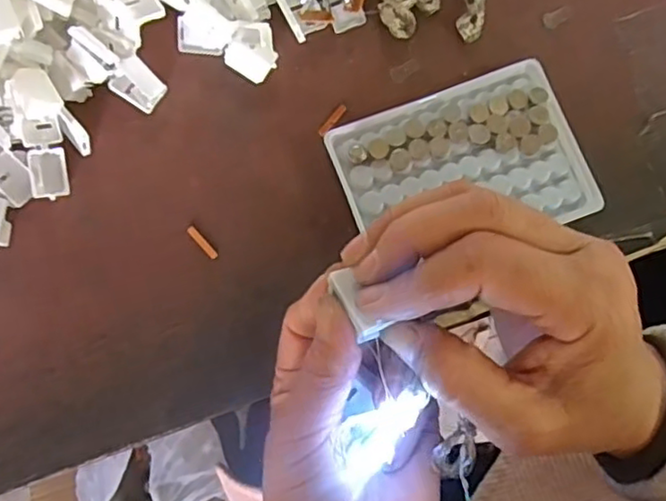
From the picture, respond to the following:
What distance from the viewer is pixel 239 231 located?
1.162ft

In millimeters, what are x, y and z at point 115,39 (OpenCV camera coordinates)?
(-122, -118, 357)

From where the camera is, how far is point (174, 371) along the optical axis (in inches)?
13.45

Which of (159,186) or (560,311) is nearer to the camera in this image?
(560,311)

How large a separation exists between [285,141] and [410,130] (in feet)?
0.231

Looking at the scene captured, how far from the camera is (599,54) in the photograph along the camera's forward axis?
36.6 cm

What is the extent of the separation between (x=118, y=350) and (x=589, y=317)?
0.803ft

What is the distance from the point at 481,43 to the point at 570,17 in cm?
5.5

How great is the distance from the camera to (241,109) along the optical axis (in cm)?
36.5

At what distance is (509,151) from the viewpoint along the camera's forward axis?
352mm

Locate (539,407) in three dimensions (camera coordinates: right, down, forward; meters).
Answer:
(0.069, 0.053, 0.214)

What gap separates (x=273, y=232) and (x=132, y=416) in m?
0.122

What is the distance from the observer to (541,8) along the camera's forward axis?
1.224 ft

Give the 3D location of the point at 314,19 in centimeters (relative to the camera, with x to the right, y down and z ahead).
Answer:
(-1.1, -13.3, 36.5)

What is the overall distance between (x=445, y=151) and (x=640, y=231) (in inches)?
4.51

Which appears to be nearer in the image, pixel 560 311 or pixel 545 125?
pixel 560 311

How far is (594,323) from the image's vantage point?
201 mm

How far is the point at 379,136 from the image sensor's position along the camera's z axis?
1.150 ft

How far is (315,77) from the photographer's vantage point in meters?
0.366

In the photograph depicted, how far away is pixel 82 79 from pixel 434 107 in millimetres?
197
